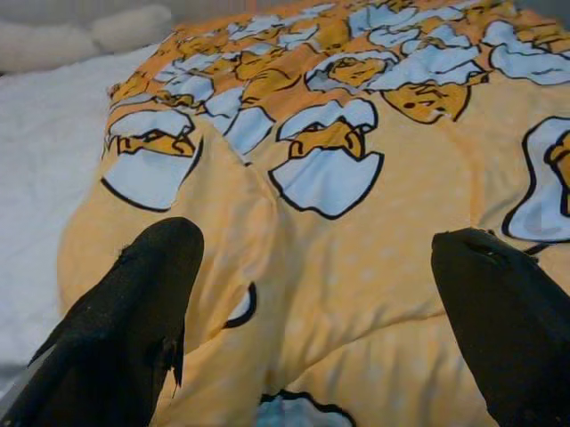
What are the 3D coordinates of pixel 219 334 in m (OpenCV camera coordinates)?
(-0.049, 0.084, 0.260)

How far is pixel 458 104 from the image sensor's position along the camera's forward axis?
0.479m

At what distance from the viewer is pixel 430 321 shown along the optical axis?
10.74 inches

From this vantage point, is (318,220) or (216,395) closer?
(216,395)

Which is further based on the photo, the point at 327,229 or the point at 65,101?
the point at 65,101

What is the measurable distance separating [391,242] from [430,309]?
0.239ft

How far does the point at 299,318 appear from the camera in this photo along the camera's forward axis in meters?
0.289

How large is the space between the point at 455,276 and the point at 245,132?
477 millimetres

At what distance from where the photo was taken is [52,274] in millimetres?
410

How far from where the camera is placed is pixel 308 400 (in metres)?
0.274

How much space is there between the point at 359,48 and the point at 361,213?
0.518m

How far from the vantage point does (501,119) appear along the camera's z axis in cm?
43.2

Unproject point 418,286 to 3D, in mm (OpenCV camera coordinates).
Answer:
(104, 57, 294)

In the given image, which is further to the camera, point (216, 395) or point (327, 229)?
point (327, 229)

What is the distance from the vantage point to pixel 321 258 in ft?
1.092

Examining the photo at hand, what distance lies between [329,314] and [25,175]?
0.620m

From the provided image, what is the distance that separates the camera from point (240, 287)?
0.280 meters

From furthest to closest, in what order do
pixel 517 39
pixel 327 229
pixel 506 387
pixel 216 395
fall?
pixel 517 39, pixel 327 229, pixel 216 395, pixel 506 387

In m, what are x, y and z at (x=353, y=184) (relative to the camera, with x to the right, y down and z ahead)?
(0.071, -0.035, 0.403)

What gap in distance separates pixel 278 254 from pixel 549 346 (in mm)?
263

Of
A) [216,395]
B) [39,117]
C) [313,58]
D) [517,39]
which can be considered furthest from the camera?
[39,117]

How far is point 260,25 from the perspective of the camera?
1.079 meters

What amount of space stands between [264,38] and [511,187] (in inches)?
31.45
